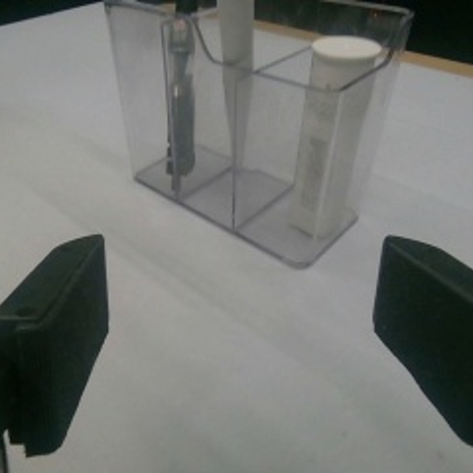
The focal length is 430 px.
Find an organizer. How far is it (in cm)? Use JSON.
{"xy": [255, 138], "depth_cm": 17.9}
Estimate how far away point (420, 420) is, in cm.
14.7
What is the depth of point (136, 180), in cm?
26.3
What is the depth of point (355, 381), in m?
0.16
